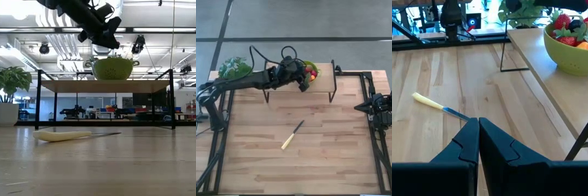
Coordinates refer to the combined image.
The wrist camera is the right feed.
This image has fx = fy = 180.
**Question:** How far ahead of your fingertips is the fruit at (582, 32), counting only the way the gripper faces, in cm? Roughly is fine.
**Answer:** 22 cm.

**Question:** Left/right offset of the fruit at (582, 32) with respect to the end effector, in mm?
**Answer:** 188 mm right, roughly.

